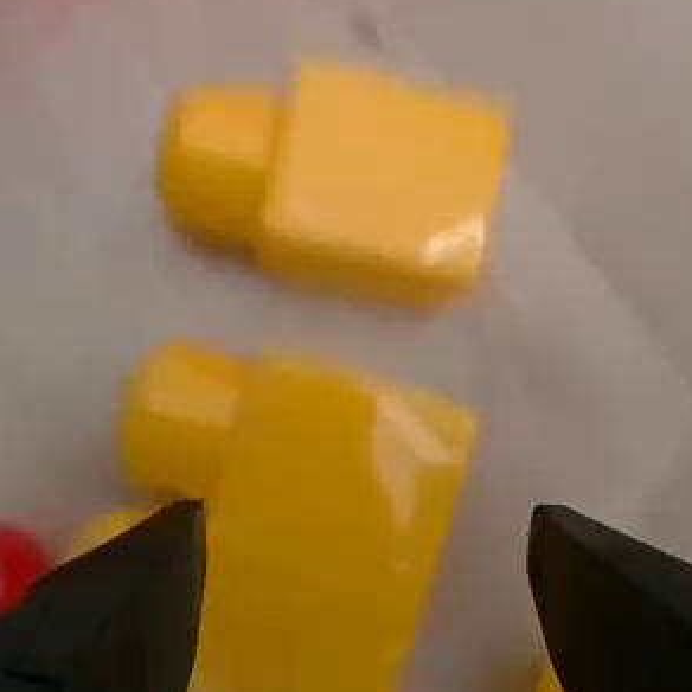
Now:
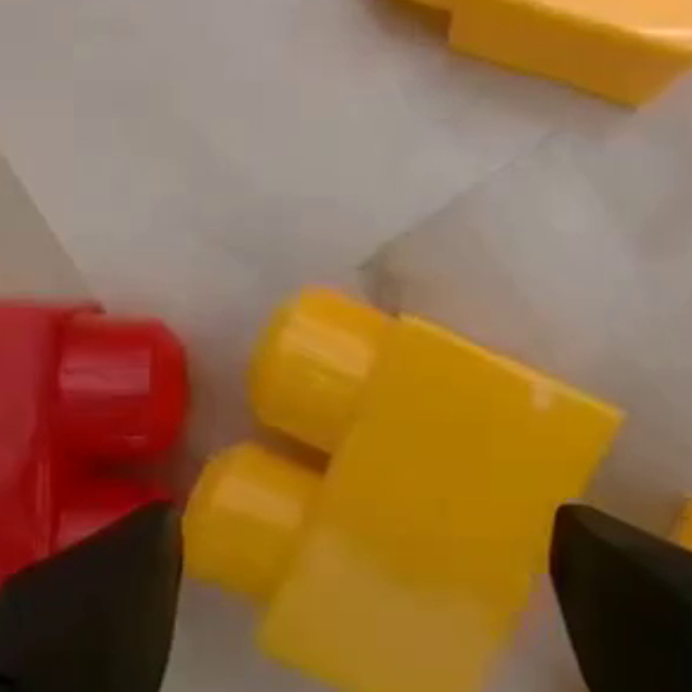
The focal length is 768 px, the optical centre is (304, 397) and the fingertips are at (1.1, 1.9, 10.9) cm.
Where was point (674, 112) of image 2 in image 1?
[462, 313]
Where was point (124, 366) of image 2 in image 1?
out of view
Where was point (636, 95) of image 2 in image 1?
[427, 310]
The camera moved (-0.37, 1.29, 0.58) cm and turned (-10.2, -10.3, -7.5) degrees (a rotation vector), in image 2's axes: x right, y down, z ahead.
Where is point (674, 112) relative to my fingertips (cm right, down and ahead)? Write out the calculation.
Match in image 1: (462, 313)
Lens distortion: small
Without the rotation = (462, 313) rotated by (10.2, 10.3, 7.5) degrees = (642, 195)
Shift in y = 195 - 112 = 83 px
Pixels from centre = 195 - 397 = -202 px
Depth = (focal length * move down - pixels from centre * move ahead) / shift = (768 * 1.29 - (-202) * 0.58) / 83 = (990.72 - (-117.16)) / 83 = 1107.88 / 83 = 13.3 cm
Right of the camera = (x - centre x) * depth / focal length = (674 - 304) * 13.3 / 768 = 6.4 cm
Down from the camera = (y - centre y) * depth / focal length = (112 - 397) * 13.3 / 768 = -4.9 cm
From the fingertips = (right, down, depth) - fingertips = (6.4, -4.9, 13.3) - (1.1, 1.9, 10.9) = (5.3, -6.8, 2.4) cm
Is that point where the fingertips would close? no
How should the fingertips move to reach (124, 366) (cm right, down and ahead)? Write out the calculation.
Match in image 1: out of view, so can't triangulate
Depth ≈ 13.4 cm
Right of the camera = (x - centre x) * depth / focal length = (124 - 304) * 13.4 / 768 = -3.1 cm
Down from the camera = (y - centre y) * depth / focal length = (366 - 397) * 13.4 / 768 = -0.5 cm
From the fingertips = (right, down, depth) - fingertips = (-3.1, -0.5, 13.4) - (1.1, 1.9, 10.9) = (-4.2, -2.4, 2.5) cm
Is that point where the fingertips would close? no
